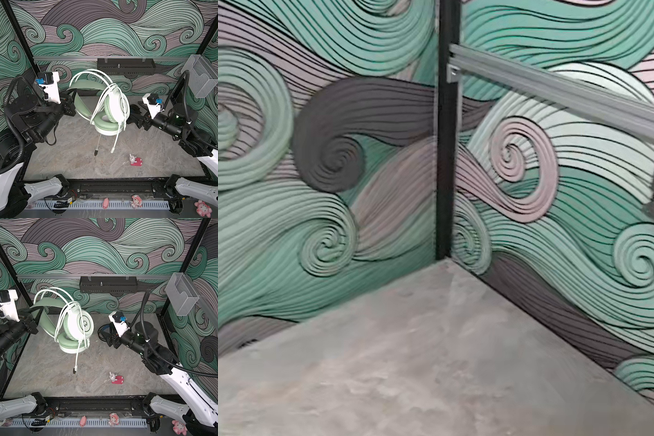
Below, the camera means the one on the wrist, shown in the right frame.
| camera range to the spot at pixel (384, 122) (centimeters) | 86.8 |
| range to the spot at pixel (525, 170) (centimeters) | 82.3 |
| closer: the spot at pixel (285, 428) or the spot at pixel (385, 192) | spot at pixel (285, 428) |
| the spot at pixel (372, 173) camera range (centimeters) | 89.0 |
| the spot at pixel (253, 254) distance from viewpoint (centimeters) | 80.4 |
| the spot at pixel (531, 213) depth estimate (centimeters) | 83.5 |
